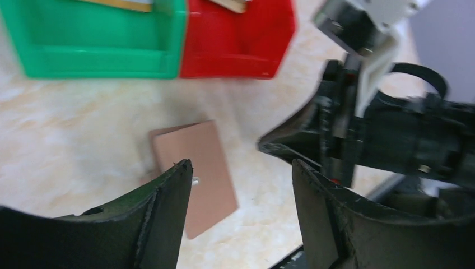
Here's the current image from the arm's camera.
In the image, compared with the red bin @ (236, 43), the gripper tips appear lower.
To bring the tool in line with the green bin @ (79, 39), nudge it left.
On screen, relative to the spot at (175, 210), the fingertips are higher.
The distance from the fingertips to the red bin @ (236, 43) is 21.1 cm.
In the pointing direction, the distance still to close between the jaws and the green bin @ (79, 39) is 13.5 cm.
